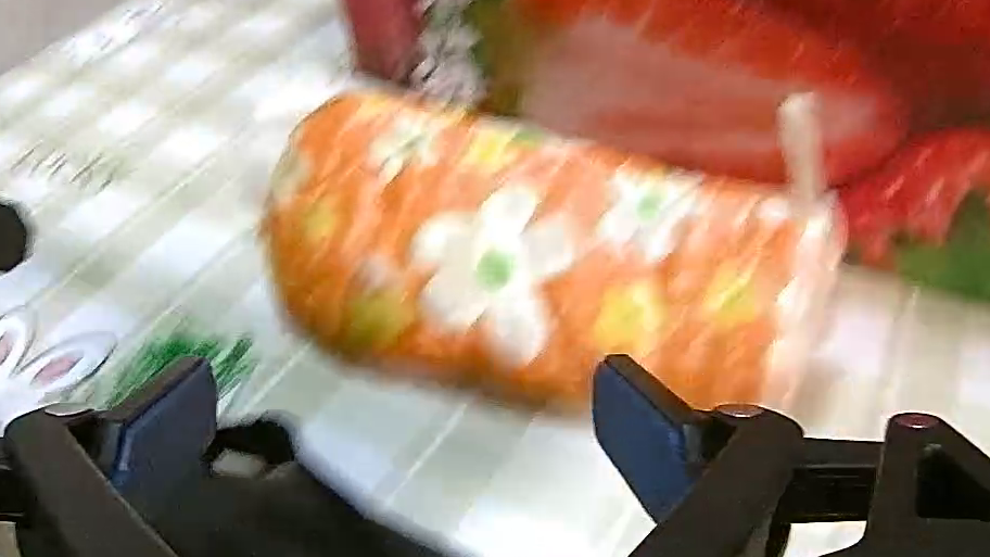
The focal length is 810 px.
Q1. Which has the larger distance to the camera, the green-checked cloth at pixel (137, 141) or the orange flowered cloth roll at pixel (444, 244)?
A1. The green-checked cloth.

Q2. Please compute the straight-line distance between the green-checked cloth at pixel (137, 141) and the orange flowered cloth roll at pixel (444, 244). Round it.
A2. About 26cm.

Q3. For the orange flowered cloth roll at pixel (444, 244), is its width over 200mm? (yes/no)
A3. No.

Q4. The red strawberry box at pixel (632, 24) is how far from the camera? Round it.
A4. About 29cm.

